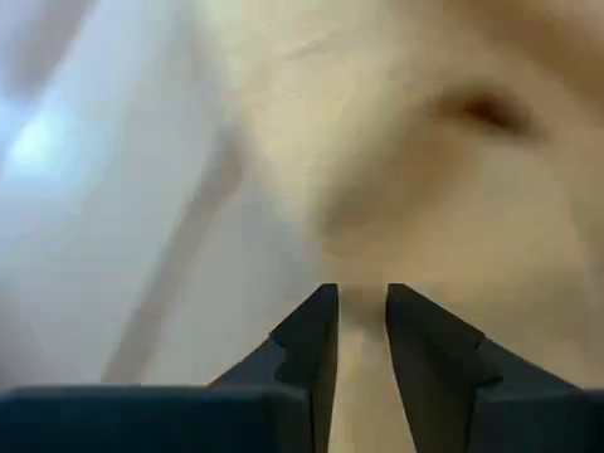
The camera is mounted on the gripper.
<question>How far off is point (184, 103) from whoever took this picture?</question>
<answer>about 7.4 inches</answer>
<question>Depth of point (258, 69) from the viewer?</question>
<answer>about 6.6 inches</answer>
<question>which one closer to camera, point (193, 173) or point (395, 322)?</question>
<answer>point (395, 322)</answer>
<question>is point (74, 32) closer than 4.8 inches to the camera
True or false?</question>
<answer>false</answer>
<question>Camera distance of point (132, 142)?</question>
<answer>about 7.6 inches</answer>
